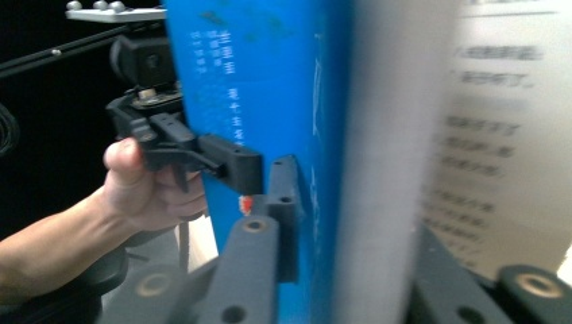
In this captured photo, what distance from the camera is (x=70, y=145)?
3.695 feet

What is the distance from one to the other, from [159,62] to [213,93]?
73mm

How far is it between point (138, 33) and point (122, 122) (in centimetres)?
5.9

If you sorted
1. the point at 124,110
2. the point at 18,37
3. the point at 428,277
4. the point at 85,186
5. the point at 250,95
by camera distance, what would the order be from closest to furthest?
the point at 428,277 → the point at 250,95 → the point at 124,110 → the point at 18,37 → the point at 85,186

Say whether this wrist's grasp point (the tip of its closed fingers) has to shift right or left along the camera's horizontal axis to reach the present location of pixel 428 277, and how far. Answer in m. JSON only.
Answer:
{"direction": "right", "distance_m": 0.018}

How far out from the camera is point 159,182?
0.228 m

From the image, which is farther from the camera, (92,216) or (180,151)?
(92,216)

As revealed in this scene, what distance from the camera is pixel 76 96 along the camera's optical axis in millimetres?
1096

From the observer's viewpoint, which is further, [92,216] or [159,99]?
[92,216]

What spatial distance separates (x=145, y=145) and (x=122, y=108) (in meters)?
0.048

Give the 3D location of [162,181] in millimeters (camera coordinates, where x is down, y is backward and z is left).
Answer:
(15, -225, 94)

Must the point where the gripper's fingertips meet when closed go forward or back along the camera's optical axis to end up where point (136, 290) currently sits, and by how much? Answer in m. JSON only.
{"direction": "back", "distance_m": 0.059}

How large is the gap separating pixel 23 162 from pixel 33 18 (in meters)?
0.504

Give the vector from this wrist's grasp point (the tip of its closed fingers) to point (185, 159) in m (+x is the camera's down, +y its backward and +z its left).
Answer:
(-0.007, -0.048, 0.064)

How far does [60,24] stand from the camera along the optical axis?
3.359 ft

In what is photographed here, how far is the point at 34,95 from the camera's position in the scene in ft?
3.376

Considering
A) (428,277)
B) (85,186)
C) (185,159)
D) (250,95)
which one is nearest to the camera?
(428,277)

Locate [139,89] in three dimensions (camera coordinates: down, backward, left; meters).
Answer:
(-0.049, -0.200, 0.100)

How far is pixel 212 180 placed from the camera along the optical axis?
0.182 meters

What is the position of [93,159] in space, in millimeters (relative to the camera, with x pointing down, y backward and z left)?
(-6, -1183, 778)

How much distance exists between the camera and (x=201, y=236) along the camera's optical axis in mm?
508

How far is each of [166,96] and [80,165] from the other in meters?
1.213

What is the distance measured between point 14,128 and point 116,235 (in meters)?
1.069

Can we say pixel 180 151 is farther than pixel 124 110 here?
No

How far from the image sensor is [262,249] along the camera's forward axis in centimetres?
6.1

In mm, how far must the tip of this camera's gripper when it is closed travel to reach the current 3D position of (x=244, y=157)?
38

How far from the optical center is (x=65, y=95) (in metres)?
1.076
